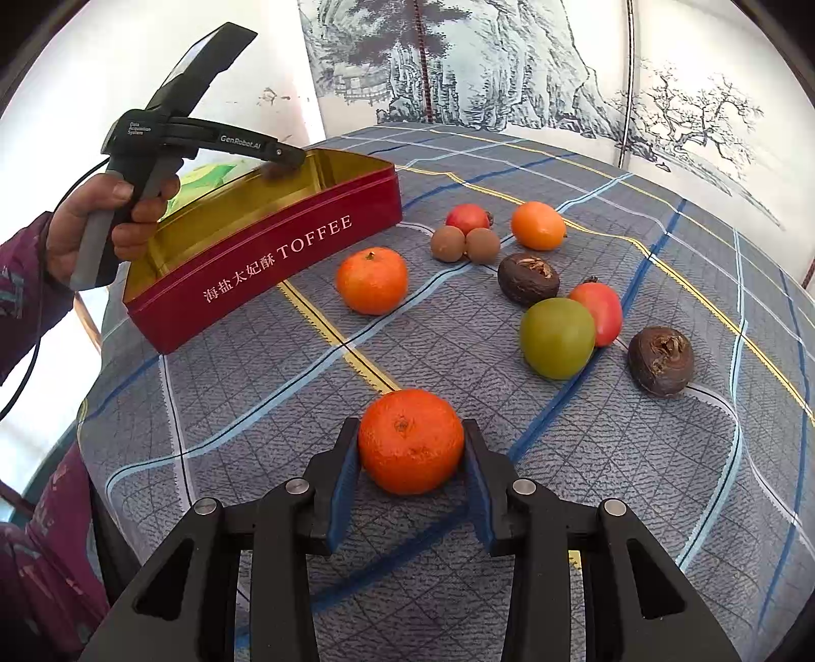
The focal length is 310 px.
Using the orange fruit at <411, 433> as the anchor, say whether the green fruit at <559, 327> is right or left of it in the image.
right
Would the orange fruit at <411, 433> turn out too wide for fingers spreading to 7.1 cm? Reply YES or NO.
NO
For moving the green fruit at <559, 327> to the orange fruit at <411, 433>, state the direction in the image: up or down.
down
